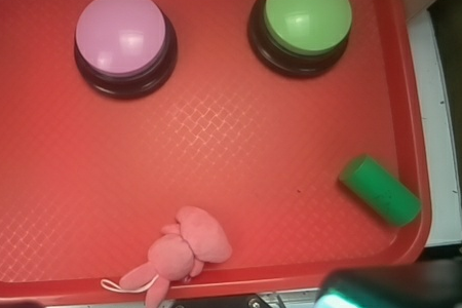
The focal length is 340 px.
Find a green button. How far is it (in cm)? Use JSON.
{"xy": [307, 7], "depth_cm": 26.0}
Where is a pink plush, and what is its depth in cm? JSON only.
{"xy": [193, 241], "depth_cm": 25.0}
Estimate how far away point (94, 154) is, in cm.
28.1
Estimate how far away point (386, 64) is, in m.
0.29
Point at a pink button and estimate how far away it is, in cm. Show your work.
Position in the image: (120, 28)
Edges: (76, 33), (164, 33)
Size in the image = 164 - 76 = 88 px
Actual size ~ 6.9 cm
Distance = focal length * actual size / size in the image = 340 * 6.9 / 88 = 26.7 cm
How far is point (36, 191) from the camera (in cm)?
27.9
